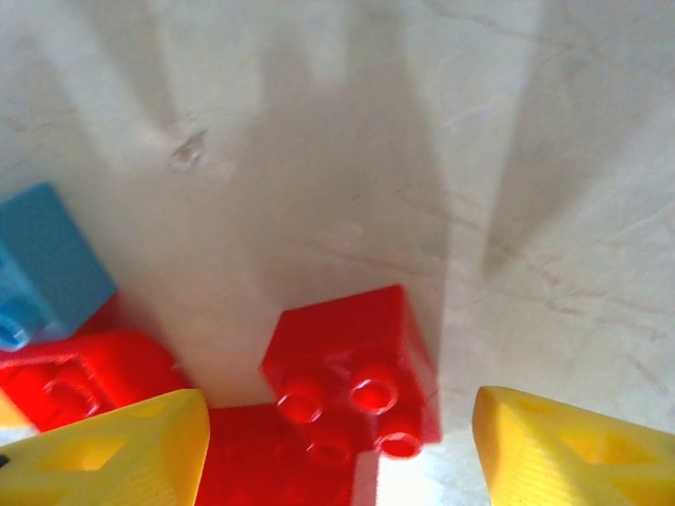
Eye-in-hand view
Work out how far the red brick at (352,364) is from the camera's viewpoint. Answer in cm. Round it. Number only.

8

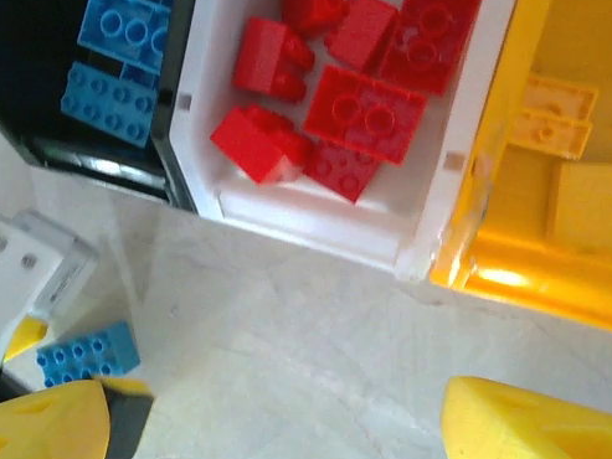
Work out how far the spot at (468,246) is from the camera's viewpoint. Answer in cm. Round it. Number only.

20

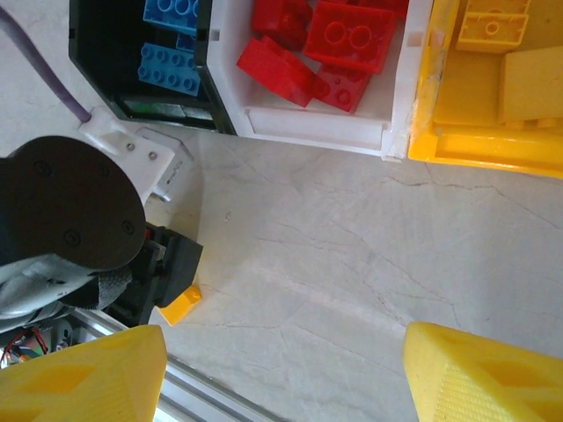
Work out how far the spot at (235,36) is from the camera's viewpoint. Answer in cm. Round it. Number only.

21

